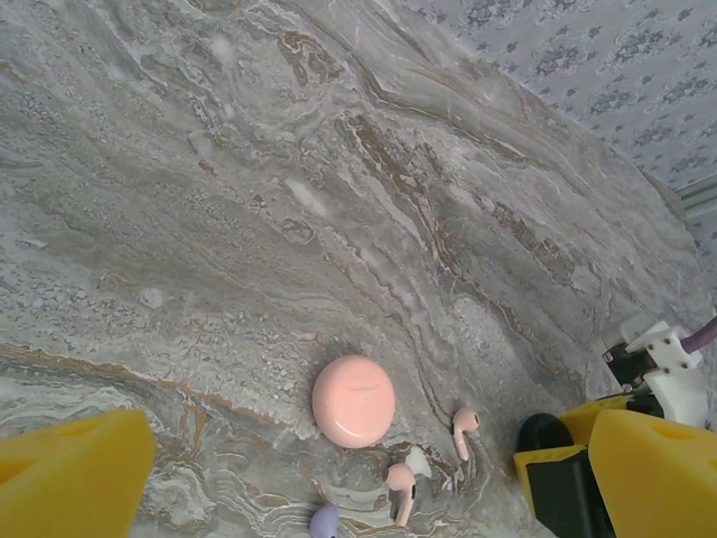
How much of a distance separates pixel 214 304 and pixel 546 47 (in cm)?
47.8

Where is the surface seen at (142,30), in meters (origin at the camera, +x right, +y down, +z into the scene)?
(-0.130, -0.140, 0.255)

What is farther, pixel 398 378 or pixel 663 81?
pixel 663 81

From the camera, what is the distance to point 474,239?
1.217 ft

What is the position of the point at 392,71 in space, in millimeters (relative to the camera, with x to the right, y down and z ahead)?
(25, -172, 381)

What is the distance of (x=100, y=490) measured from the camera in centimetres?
7.5

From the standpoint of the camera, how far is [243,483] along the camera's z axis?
20.9cm

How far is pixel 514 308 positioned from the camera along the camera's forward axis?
37.1cm

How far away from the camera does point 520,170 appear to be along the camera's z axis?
45.0cm

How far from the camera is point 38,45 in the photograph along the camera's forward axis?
0.219 metres

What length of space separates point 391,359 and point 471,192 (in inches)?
7.17

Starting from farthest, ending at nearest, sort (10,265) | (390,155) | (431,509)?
(390,155)
(431,509)
(10,265)

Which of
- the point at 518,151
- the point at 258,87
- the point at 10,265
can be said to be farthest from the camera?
the point at 518,151

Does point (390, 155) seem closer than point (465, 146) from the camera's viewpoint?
Yes

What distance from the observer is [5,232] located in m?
0.187

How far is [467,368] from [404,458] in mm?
86

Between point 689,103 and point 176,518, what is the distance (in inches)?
28.31

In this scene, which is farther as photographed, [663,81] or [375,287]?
[663,81]

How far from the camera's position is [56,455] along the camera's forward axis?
67 mm

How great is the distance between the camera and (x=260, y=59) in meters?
0.299

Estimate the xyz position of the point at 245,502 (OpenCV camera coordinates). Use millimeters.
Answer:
(-56, 110, 207)

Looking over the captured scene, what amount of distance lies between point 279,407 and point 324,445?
3.3 cm

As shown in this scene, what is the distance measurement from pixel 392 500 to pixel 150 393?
14.6cm
